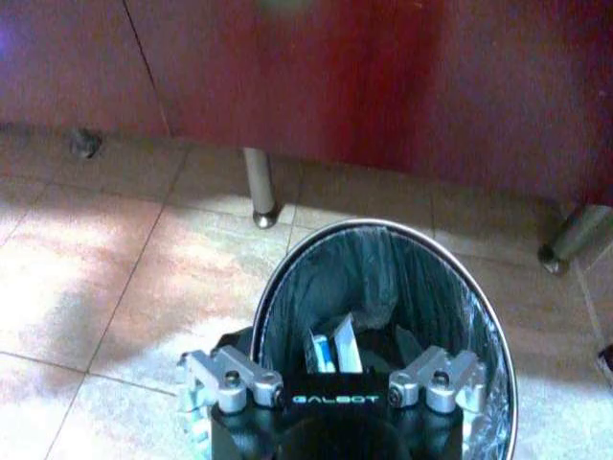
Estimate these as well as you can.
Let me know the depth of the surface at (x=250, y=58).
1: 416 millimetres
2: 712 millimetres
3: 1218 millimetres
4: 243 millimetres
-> 1
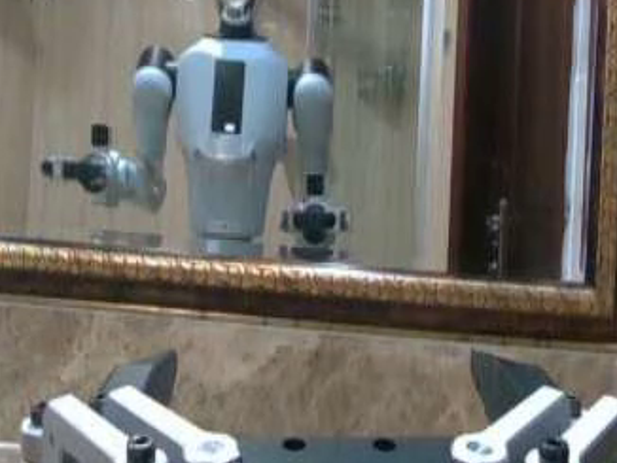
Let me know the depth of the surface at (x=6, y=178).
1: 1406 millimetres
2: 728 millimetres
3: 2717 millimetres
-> 3
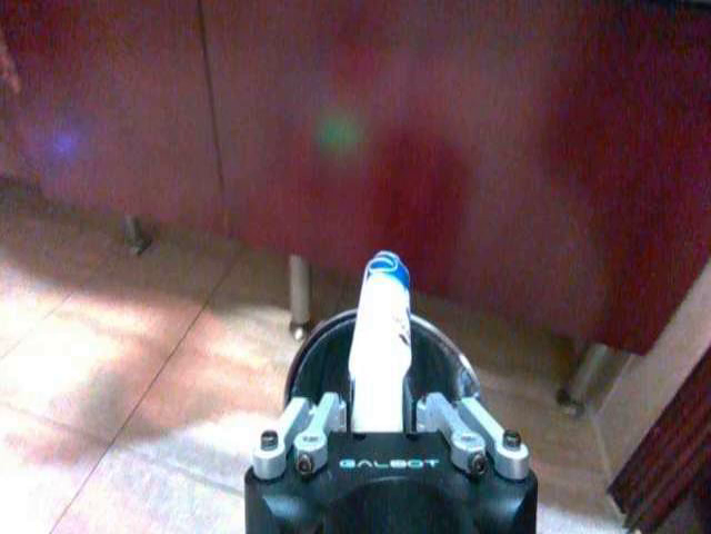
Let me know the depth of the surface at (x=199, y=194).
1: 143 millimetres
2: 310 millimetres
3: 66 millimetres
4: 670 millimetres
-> 4
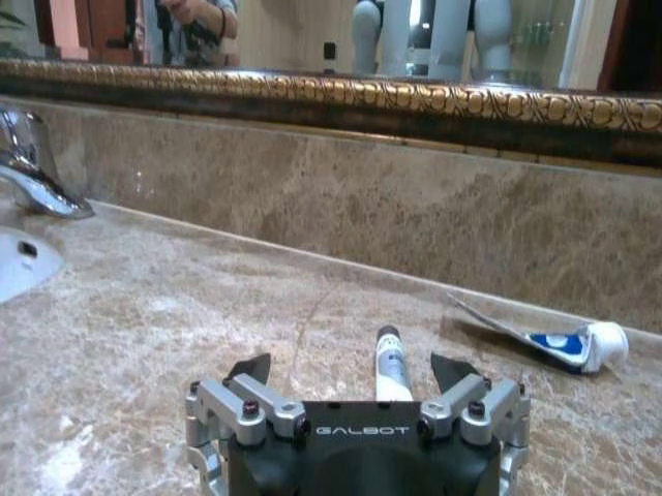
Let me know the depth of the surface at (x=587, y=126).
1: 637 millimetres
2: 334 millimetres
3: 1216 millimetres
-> 2
